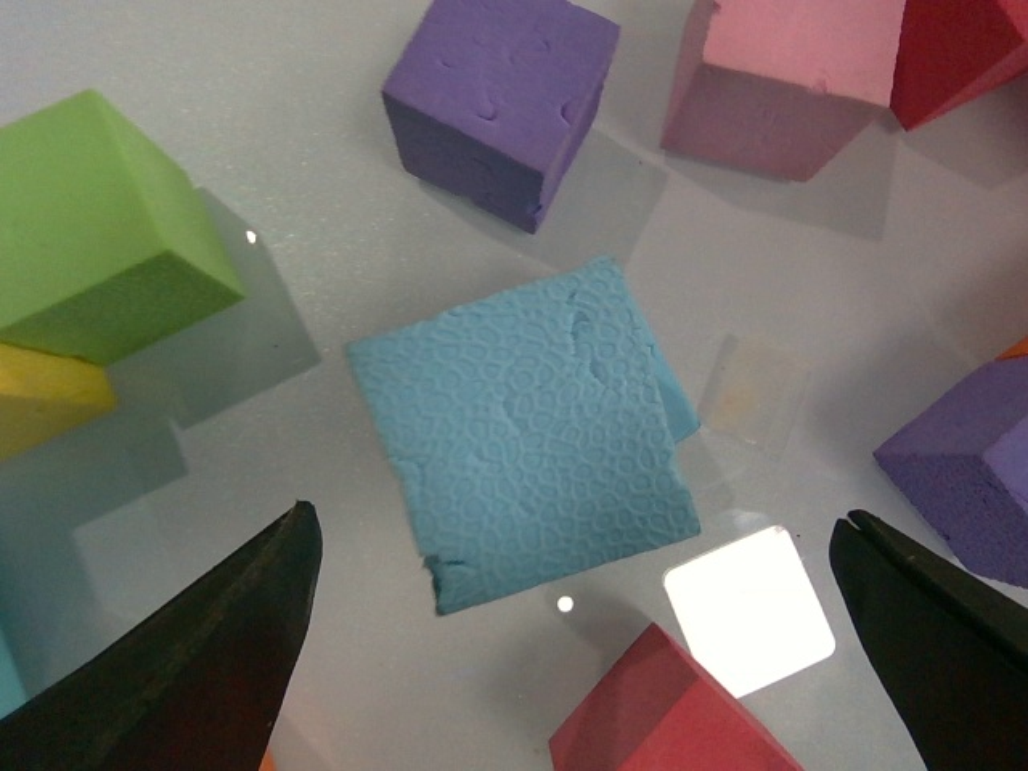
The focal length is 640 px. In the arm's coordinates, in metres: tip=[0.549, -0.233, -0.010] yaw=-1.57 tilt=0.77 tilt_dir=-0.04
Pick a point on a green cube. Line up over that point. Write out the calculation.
Green cube: pixel (113, 252)
Spot straight below the gripper: (548, 533)
Error right in the image ≈ -0.124 m
Error up in the image ≈ 0.080 m
Image right, in the arm's axes = (cos(yaw), sin(yaw)) = (cos(-1.57), sin(-1.57)) = (0.001, -1.000)
Image up, in the arm's axes = (-sin(yaw), cos(yaw)) = (1.000, 0.001)
Move = error right × image right + error up × image up = -0.124 × (0.001, -1.000) + 0.080 × (1.000, 0.001) = (0.080, 0.124) m
New position = tip + move = (0.549, -0.233) + (0.080, 0.124) = (0.629, -0.109) m
Length of the move = √(0.080² + 0.124²) = 0.148 m
Lined up before the move (within 0.02 m)? 0.148 ≥ 0.02, so no
